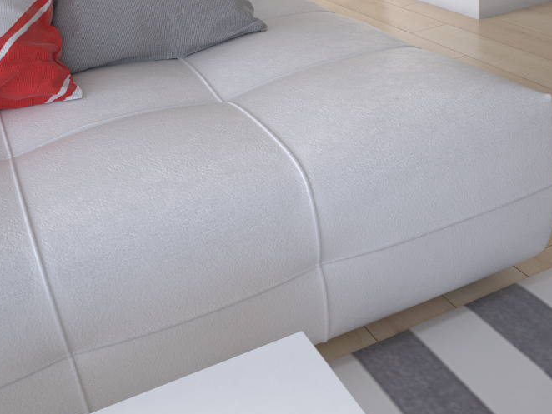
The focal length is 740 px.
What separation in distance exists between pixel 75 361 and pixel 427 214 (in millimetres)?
612

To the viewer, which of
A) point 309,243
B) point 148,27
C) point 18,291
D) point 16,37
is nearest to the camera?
point 18,291

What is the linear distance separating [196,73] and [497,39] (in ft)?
5.35

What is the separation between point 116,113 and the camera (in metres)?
1.43

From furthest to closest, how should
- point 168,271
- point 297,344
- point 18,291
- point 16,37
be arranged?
point 16,37 → point 168,271 → point 18,291 → point 297,344

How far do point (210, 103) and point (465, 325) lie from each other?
0.65 m

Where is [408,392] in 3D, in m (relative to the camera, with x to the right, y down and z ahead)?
(0.22, 0.31, 1.26)

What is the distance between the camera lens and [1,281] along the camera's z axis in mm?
1026

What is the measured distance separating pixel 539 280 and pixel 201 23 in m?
0.91

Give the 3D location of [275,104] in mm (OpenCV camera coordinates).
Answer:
(-1, -188, 1350)

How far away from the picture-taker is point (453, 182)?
1252mm

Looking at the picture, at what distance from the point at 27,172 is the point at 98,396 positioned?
38cm

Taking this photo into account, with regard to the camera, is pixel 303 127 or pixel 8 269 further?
pixel 303 127

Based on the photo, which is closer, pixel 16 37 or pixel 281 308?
pixel 281 308

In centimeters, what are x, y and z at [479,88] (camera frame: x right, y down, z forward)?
(36, -21, 130)

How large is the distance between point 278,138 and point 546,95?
0.49 m

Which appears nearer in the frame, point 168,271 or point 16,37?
point 168,271

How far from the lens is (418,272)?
1.31 meters

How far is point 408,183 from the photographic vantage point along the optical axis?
3.99 feet

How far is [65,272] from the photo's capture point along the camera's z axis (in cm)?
105

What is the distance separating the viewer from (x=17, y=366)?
3.51 feet

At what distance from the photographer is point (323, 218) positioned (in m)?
1.18

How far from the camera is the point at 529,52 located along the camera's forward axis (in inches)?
104
